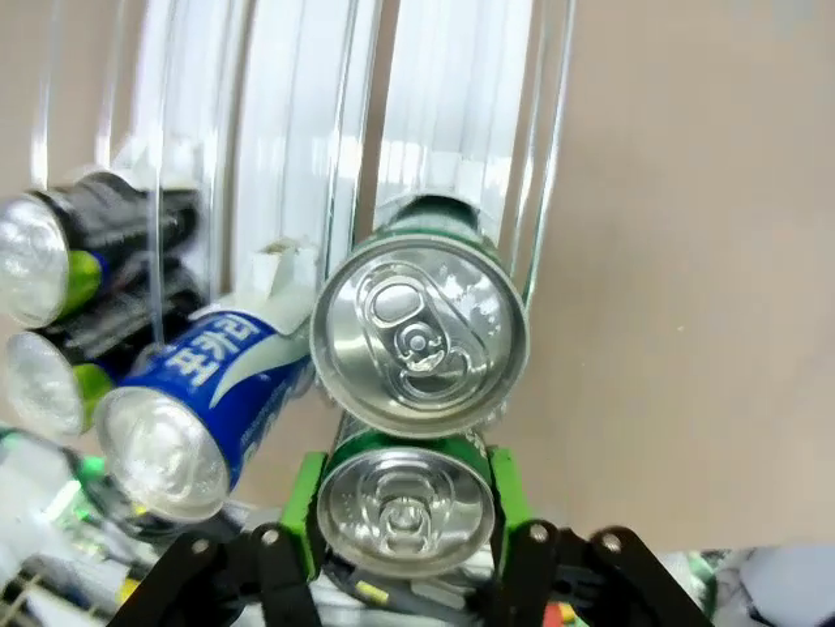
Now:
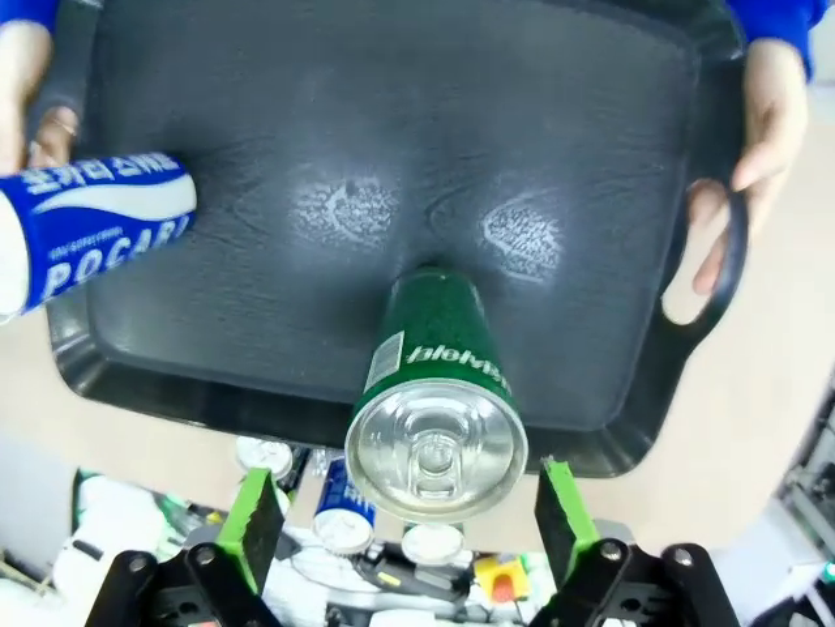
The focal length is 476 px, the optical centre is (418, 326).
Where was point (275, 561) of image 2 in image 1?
hidden
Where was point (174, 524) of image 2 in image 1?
[93, 499]
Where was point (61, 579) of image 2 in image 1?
out of view
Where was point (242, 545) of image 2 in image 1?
on the gripper
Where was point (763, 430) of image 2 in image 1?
out of view
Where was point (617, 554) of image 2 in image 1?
on the gripper
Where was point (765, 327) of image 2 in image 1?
out of view
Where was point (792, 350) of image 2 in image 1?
out of view
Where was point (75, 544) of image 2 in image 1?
out of view
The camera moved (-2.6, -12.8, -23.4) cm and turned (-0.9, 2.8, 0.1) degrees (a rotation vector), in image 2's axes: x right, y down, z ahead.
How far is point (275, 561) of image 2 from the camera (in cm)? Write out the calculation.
Match in image 1: hidden, so can't triangulate
Depth by eye ≈ 76.8 cm
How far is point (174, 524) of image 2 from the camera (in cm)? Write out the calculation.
Match in image 1: (93, 499)
Lens distortion: too large to triangulate
Depth by eye ≈ 72.2 cm
